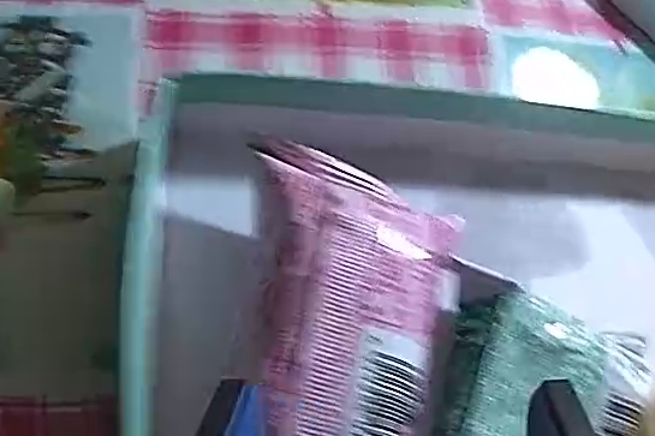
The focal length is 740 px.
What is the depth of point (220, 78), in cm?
19.5
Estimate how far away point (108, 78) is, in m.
0.22
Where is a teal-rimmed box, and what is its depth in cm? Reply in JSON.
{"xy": [275, 99], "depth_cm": 20.5}
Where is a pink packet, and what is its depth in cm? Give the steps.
Position in the image: (349, 299)
Edges: (261, 361), (431, 363)
Size in pixels = sqrt((431 - 261)^2 + (363 - 361)^2) = 170 px
Physical size: about 4.1 cm
Depth = focal length * physical size / size in pixels = 740 * 4.1 / 170 = 17.8 cm
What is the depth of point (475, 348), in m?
0.19
